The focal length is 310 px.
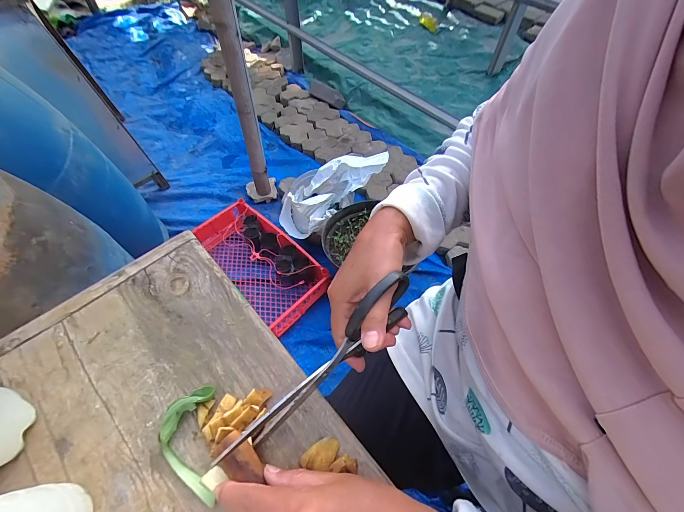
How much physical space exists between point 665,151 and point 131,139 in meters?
1.539

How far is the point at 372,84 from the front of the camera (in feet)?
5.960

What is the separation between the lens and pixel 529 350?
0.210m

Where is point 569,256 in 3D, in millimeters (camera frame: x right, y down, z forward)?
(136, 0, 183)

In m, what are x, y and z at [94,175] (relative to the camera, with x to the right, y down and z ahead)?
(-0.673, -0.220, 0.834)

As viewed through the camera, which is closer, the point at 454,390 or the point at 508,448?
the point at 508,448

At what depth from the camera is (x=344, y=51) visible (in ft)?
6.567

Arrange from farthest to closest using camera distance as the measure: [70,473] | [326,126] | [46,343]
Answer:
[326,126] → [46,343] → [70,473]

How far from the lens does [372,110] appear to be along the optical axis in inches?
68.05

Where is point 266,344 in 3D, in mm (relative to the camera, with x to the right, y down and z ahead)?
(-73, 85, 295)

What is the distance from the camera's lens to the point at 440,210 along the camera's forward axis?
30.7 cm

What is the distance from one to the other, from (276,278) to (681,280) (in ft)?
3.570

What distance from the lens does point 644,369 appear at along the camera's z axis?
16.2cm

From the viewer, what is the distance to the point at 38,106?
71.3 centimetres

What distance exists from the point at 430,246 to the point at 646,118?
177 mm

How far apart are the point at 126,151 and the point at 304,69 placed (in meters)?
1.292

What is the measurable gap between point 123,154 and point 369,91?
1.316m

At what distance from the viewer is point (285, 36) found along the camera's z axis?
89.48 inches

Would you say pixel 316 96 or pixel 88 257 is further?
pixel 316 96

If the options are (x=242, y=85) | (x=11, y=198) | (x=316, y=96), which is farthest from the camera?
(x=316, y=96)

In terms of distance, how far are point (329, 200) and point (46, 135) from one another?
0.785m

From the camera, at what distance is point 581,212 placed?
0.177 metres

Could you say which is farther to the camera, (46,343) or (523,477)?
(46,343)
